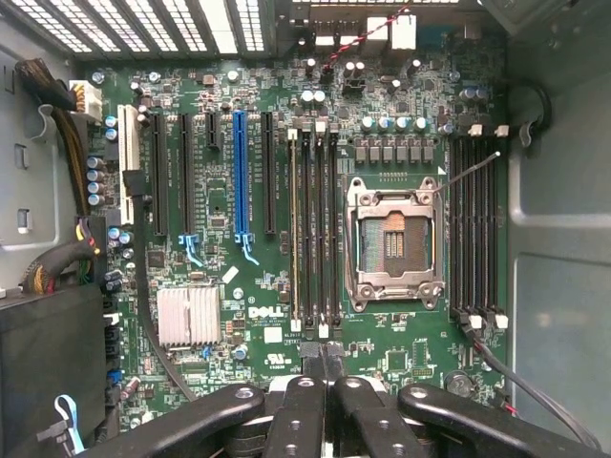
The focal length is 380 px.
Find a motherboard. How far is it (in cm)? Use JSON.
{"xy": [304, 223], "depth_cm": 28.5}
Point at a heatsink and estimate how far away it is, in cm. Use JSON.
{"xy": [187, 310], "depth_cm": 27.9}
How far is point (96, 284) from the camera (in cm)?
25.9
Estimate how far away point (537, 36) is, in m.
0.24
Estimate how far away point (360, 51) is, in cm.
27.6
